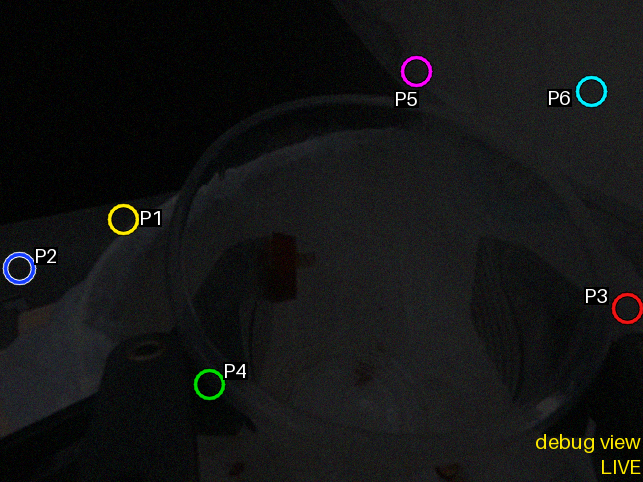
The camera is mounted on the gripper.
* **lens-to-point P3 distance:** 6.7 inches.
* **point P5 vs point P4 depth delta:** 5.8 inches.
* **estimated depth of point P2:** 46.8 inches.
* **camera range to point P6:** 5.5 inches.
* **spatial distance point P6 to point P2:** 54.7 inches.
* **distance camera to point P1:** 51.5 inches.
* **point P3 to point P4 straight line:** 6.8 inches.
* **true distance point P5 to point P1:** 49.7 inches.
